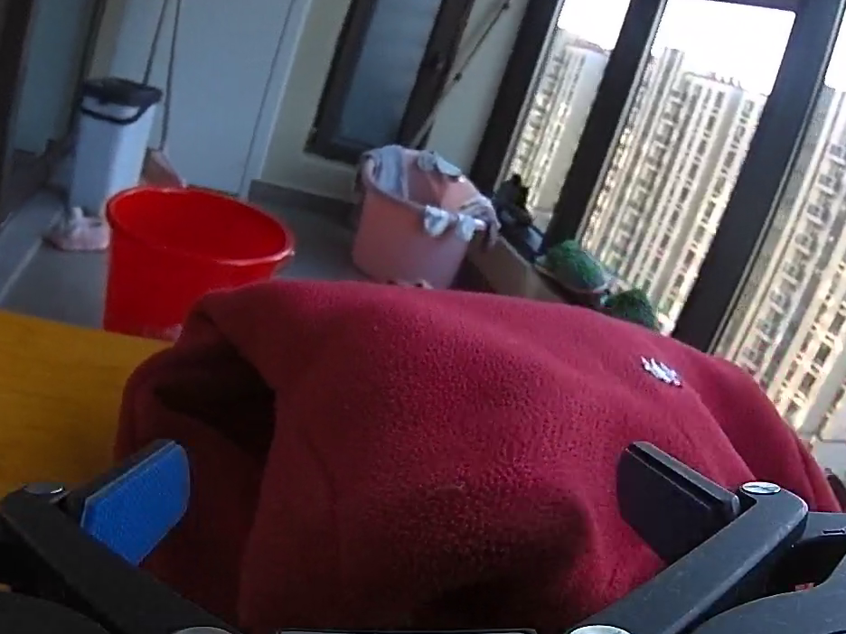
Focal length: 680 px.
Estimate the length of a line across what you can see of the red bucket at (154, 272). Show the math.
Physical size ≈ 28.7 cm
Opposite edges: (109, 260), (280, 266)
Size in pixels = √((280 − 109)² + (266 − 260)²) = 171 px
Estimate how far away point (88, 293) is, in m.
1.42
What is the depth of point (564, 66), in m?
2.23
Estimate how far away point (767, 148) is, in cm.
124.3
